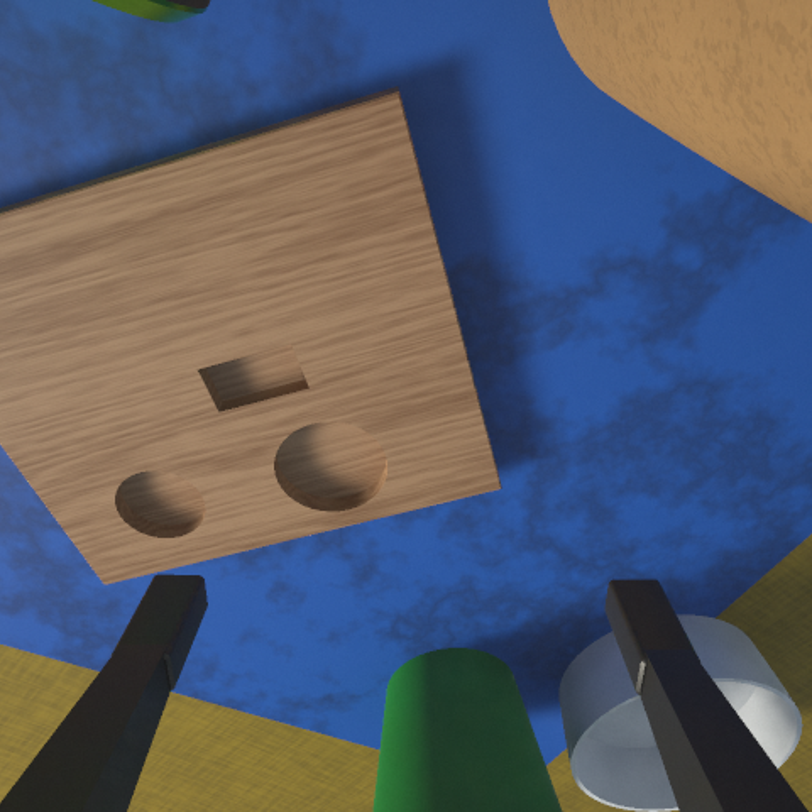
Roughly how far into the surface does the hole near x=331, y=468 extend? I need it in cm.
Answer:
0.7
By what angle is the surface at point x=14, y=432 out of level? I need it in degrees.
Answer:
0
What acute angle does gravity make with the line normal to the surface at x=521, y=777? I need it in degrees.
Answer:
83
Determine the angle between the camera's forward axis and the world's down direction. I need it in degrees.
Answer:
33
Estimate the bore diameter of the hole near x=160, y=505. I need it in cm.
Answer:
3.0
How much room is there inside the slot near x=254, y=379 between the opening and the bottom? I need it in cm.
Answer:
0.7
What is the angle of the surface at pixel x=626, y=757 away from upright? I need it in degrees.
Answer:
6
